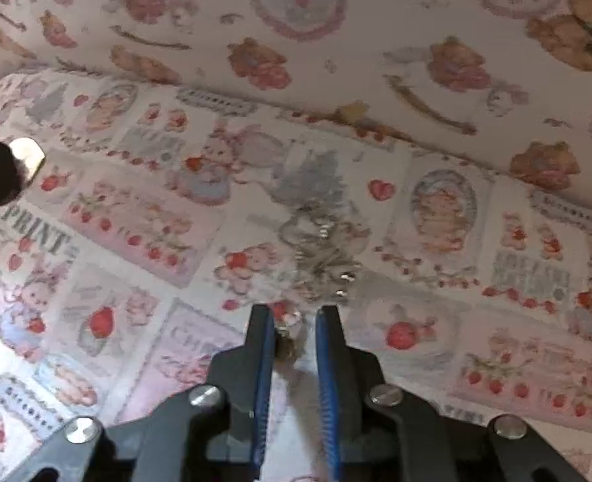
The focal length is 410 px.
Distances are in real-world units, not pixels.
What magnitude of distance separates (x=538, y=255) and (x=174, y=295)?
5.69 inches

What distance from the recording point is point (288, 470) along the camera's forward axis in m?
0.121

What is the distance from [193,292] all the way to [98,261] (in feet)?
0.150

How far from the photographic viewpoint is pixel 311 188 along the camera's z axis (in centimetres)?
16.6

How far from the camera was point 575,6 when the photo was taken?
0.269 ft

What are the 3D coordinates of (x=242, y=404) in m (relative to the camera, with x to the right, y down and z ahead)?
(-0.011, 0.035, 0.081)

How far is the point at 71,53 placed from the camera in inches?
7.91

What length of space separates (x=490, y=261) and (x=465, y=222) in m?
0.019

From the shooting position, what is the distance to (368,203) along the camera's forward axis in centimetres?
16.1

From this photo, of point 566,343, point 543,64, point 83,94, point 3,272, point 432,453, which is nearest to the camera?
point 432,453

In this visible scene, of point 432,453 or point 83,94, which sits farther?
point 83,94

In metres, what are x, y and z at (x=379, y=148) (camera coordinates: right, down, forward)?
(0.036, -0.040, 0.171)

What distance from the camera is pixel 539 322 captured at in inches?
5.20

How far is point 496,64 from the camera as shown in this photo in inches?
4.56

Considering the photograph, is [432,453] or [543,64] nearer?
[432,453]

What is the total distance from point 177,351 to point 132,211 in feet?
0.212

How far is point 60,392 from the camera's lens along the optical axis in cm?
13.4

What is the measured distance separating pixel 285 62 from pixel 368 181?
61 millimetres

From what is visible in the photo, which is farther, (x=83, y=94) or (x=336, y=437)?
(x=83, y=94)

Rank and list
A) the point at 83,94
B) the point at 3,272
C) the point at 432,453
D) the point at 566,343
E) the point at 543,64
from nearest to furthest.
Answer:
the point at 432,453 < the point at 543,64 < the point at 566,343 < the point at 3,272 < the point at 83,94

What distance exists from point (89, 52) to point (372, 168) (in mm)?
173

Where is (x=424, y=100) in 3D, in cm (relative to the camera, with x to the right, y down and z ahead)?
(5.1, -5.4, 14.7)

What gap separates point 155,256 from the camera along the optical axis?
0.156 m
